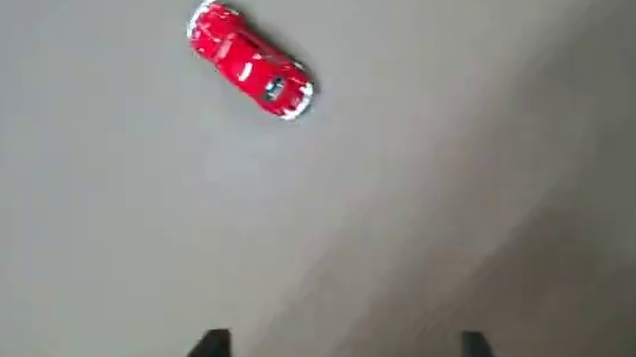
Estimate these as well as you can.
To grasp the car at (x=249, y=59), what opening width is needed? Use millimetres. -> 49mm.
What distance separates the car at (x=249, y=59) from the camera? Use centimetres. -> 36.6cm.
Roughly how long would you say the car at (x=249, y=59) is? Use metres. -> 0.119m.
